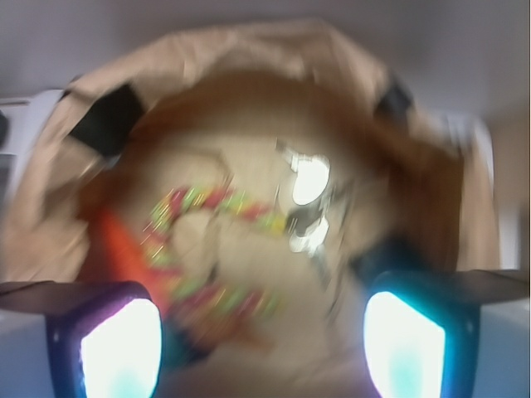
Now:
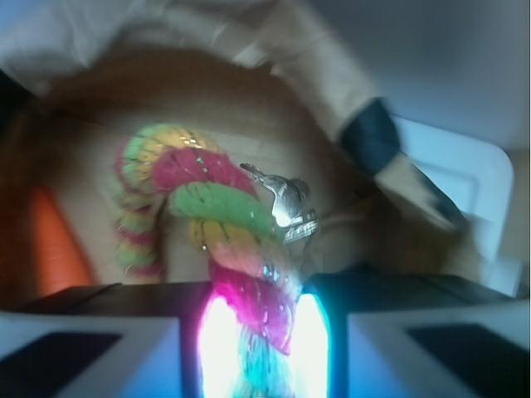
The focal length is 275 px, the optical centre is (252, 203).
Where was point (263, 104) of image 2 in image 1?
[292, 110]
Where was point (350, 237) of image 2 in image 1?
[378, 207]
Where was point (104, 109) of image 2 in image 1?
[164, 131]
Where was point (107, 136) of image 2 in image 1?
[168, 153]
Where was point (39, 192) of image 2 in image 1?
[114, 207]
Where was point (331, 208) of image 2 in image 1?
[358, 186]
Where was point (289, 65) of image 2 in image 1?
[330, 69]
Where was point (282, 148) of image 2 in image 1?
[311, 143]
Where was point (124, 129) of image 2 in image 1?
[182, 145]
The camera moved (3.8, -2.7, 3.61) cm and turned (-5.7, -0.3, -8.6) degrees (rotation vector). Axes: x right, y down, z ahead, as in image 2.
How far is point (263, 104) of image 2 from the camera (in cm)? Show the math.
In image 1: (292, 110)
Lens distortion: small
Corrected for the turn = (292, 110) rotated by (5.7, 0.3, 8.6) degrees = (311, 86)
Disparity in x = 311 - 263 = 48 px
Pixels from centre = 311 - 252 = 59 px
Depth = (focal length × move right - pixels from centre × move ahead) / disparity = (275 × 3.8 - 59 × 3.61) / 48 = (1045 - 212.99) / 48 = 832.01 / 48 = 17.3 cm
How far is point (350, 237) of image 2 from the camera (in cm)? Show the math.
In image 1: (378, 207)
Lens distortion: small
Corrected for the turn = (378, 207) rotated by (5.7, 0.3, 8.6) degrees = (380, 199)
Disparity in y = 199 - 237 = -38 px
Pixels from centre = 199 - 203 = -4 px
Depth = (focal length × move down - pixels from centre × move ahead) / disparity = (275 × (-2.7) - (-4) × 3.61) / (-38) = (-742.5 - (-14.44)) / (-38) = -728.06 / (-38) = 19.2 cm
